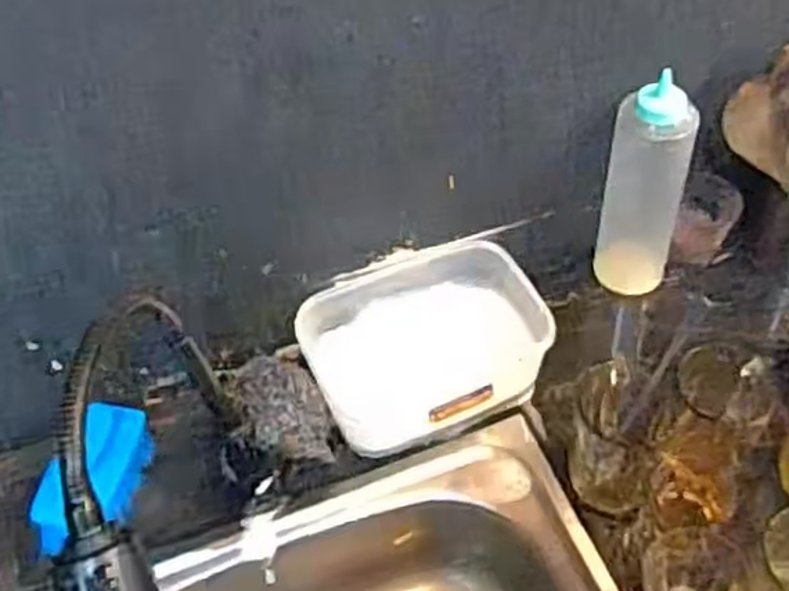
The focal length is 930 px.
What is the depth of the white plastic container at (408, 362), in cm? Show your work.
Endpoints: (319, 390), (541, 296)
Physical size: about 21.0 cm
Size in pixels = sqrt((541 - 319)^2 + (390 - 296)^2) = 241 px
Depth = focal length * physical size / size in pixels = 930 * 21.0 / 241 = 81.0 cm
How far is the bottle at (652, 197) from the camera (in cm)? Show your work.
Endpoints: (668, 69), (620, 297)
Physical size: about 21.1 cm
Size in pixels = sqrt((668 - 620)^2 + (297 - 69)^2) = 233 px
Depth = focal length * physical size / size in pixels = 930 * 21.1 / 233 = 84.2 cm
